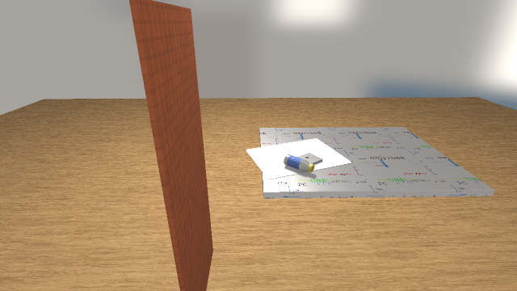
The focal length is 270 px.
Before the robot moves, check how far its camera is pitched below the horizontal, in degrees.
25
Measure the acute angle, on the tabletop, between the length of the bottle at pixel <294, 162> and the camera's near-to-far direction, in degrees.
51
